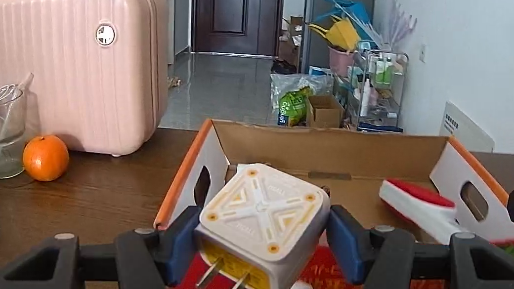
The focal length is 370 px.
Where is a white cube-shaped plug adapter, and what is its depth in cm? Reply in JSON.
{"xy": [263, 219], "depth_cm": 13.3}
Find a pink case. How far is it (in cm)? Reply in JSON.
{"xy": [70, 61], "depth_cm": 43.0}
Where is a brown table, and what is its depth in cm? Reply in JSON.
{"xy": [70, 204], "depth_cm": 38.3}
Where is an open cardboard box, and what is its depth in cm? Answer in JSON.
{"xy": [318, 147], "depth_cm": 47.7}
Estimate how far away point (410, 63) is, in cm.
195.8
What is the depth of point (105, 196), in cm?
40.8
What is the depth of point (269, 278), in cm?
12.1
